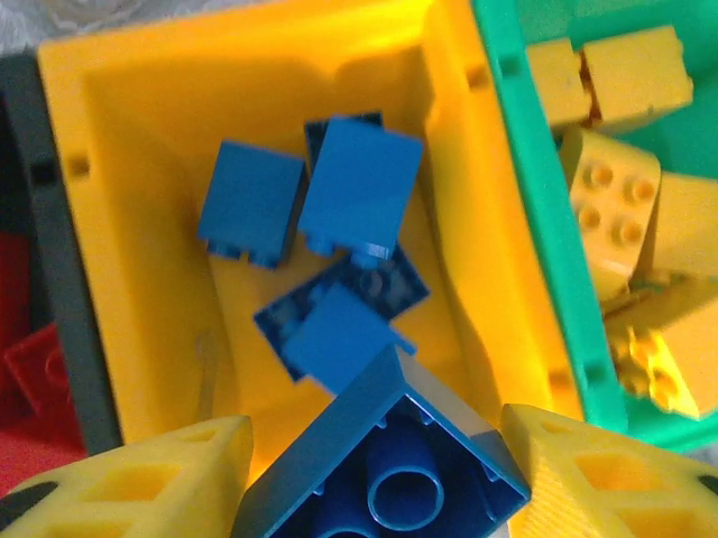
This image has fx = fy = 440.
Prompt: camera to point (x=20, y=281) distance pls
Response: 18.0 centimetres

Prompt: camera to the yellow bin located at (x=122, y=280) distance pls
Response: 11.6 centimetres

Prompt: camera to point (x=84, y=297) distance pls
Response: 11.6 centimetres

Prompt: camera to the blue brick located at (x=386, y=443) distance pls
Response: 8.0 centimetres

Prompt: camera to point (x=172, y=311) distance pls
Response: 13.9 centimetres

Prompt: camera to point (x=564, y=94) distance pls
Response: 16.8 centimetres

